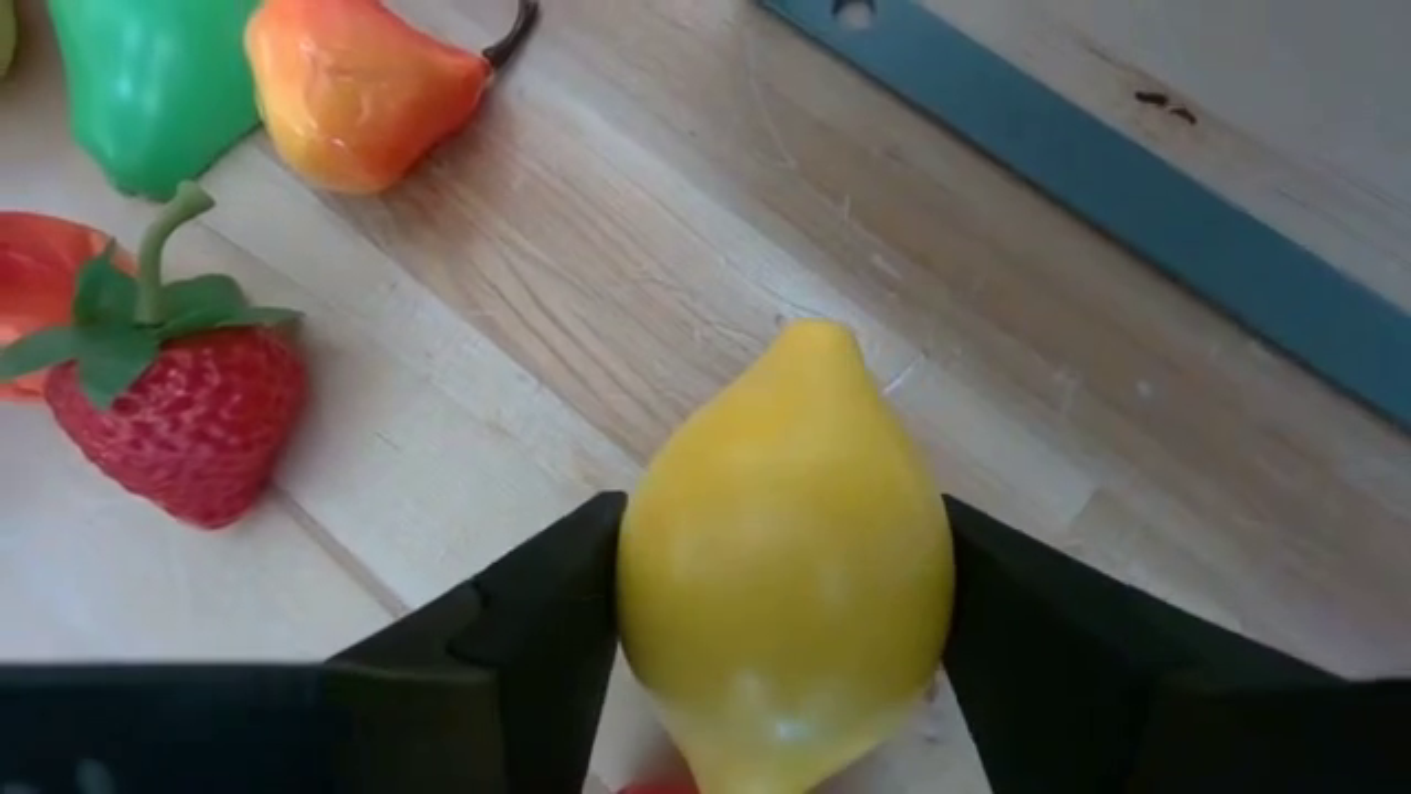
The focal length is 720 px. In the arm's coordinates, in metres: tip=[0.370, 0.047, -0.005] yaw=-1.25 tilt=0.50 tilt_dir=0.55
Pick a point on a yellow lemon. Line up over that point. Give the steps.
Yellow lemon: pixel (783, 554)
Spot straight below the gripper: (775, 520)
Error right in the image ≈ 0.001 m
Error up in the image ≈ -0.003 m
Image right, in the arm's axes = (cos(yaw), sin(yaw)) = (cos(-1.25), sin(-1.25)) = (0.315, -0.949)
Image up, in the arm's axes = (-sin(yaw), cos(yaw)) = (0.949, 0.315)
Move = error right * image right + error up * image up = 0.001 * (0.315, -0.949) + (-0.003) * (0.949, 0.315) = (-0.003, -0.002) m
Goal = tip + move = (0.370, 0.047) + (-0.003, -0.002) = (0.367, 0.045) m
Distance to move = sqrt((-0.003)^2 + (-0.002)^2) = 0.004 m
Lined up before the move (within 0.02 m)? 0.004 < 0.02, so yes
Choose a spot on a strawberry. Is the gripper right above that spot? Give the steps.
Strawberry: pixel (179, 420)
Spot straight below the gripper: (775, 520)
Error right in the image ≈ -0.086 m
Error up in the image ≈ 0.014 m
Image right, in the arm's axes = (cos(yaw), sin(yaw)) = (cos(-1.25), sin(-1.25)) = (0.315, -0.949)
Image up, in the arm's axes = (-sin(yaw), cos(yaw)) = (0.949, 0.315)
Move = error right * image right + error up * image up = -0.086 * (0.315, -0.949) + 0.014 * (0.949, 0.315) = (-0.014, 0.086) m
Goal = tip + move = (0.370, 0.047) + (-0.014, 0.086) = (0.356, 0.133) m
Distance to move = sqrt((-0.014)^2 + 0.086^2) = 0.087 m
Lined up (within 0.02 m)? 0.087 >= 0.02, so no
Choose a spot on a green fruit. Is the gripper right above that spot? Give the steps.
Green fruit: pixel (144, 78)
Spot straight below the gripper: (775, 520)
Error right in the image ≈ -0.108 m
Error up in the image ≈ 0.075 m
Image right, in the arm's axes = (cos(yaw), sin(yaw)) = (cos(-1.25), sin(-1.25)) = (0.315, -0.949)
Image up, in the arm's axes = (-sin(yaw), cos(yaw)) = (0.949, 0.315)
Move = error right * image right + error up * image up = -0.108 * (0.315, -0.949) + 0.075 * (0.949, 0.315) = (0.037, 0.126) m
Goal = tip + move = (0.370, 0.047) + (0.037, 0.126) = (0.407, 0.173) m
Distance to move = sqrt(0.037^2 + 0.126^2) = 0.131 m
Lined up (within 0.02 m)? 0.131 >= 0.02, so no
